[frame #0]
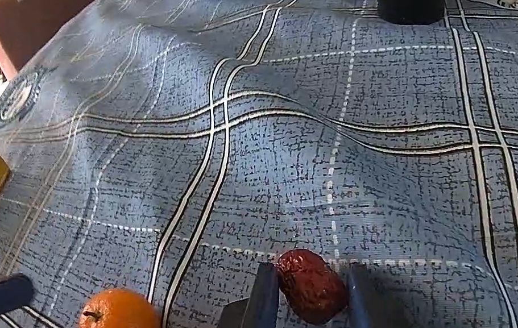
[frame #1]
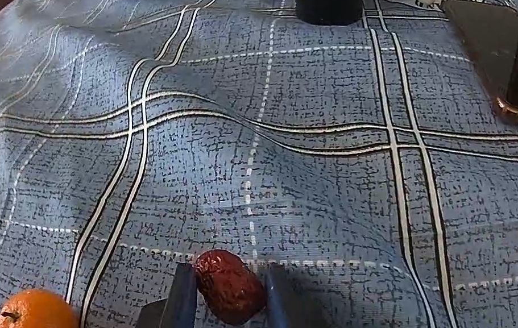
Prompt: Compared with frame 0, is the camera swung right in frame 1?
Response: Yes

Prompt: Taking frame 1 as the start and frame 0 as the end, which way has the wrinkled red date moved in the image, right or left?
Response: Right

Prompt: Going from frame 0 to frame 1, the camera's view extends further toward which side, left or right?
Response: Right

